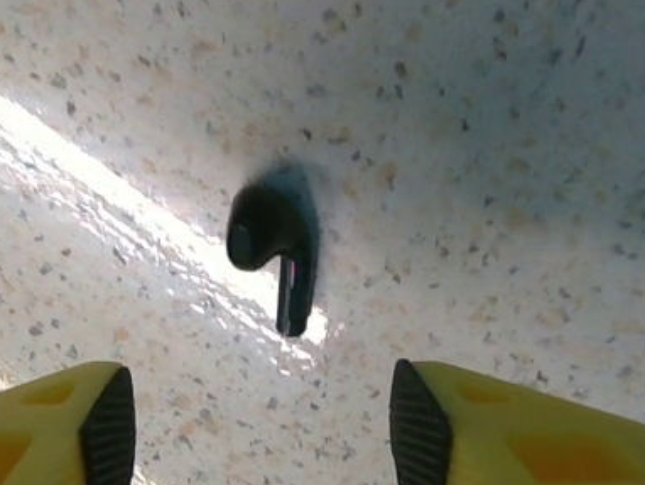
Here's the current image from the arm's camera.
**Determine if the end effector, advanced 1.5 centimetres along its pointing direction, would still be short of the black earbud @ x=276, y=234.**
yes

